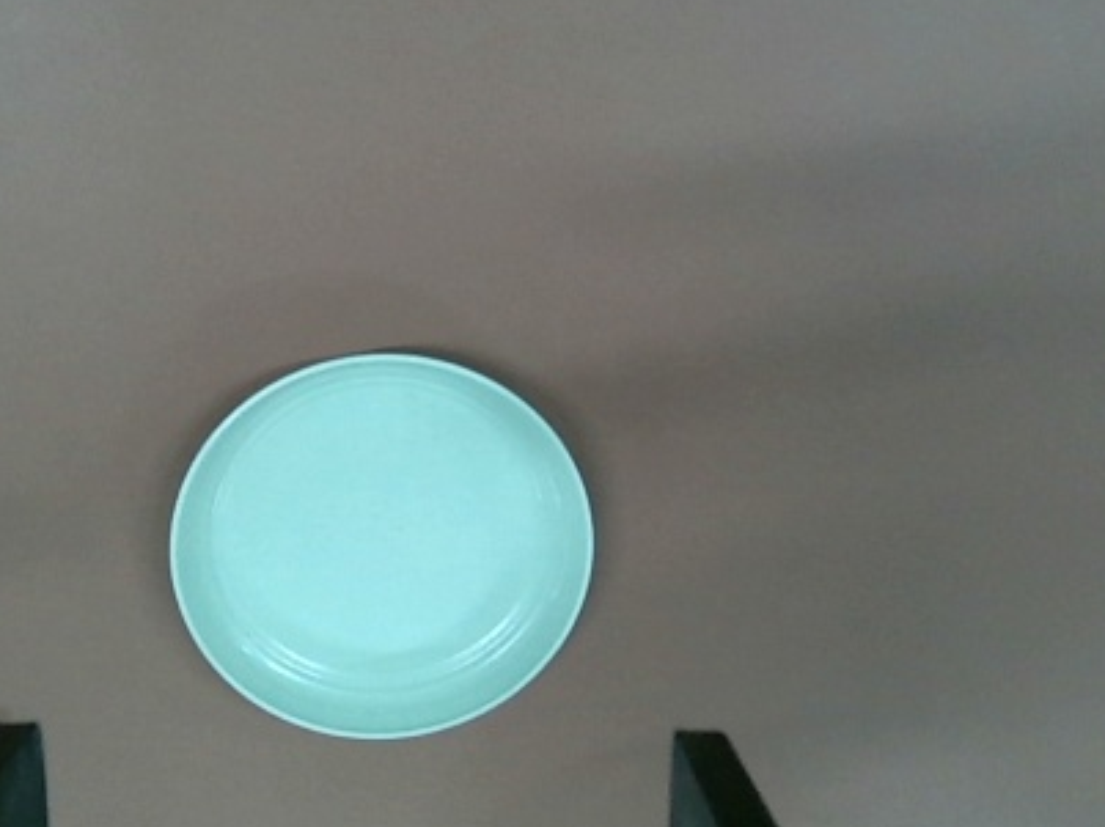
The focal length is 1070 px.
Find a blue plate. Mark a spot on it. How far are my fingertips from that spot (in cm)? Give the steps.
Where the fingertips would meet: at (368, 754), depth: about 16.4 cm
Blue plate: at (380, 542), depth: about 52.0 cm
Forward = object depth - fingertip depth = 52.0 - 16.4 = 35.6 cm
Right of the fingertips: about -1.7 cm
Down from the fingertips: about 2.6 cm
Total distance = sqrt(forward^2 + right^2 + down^2) = sqrt(35.6^2 + (-1.7)^2 + 2.6^2) = 35.7 cm
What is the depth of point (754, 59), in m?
0.47
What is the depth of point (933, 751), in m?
0.58
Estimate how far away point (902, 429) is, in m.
0.53
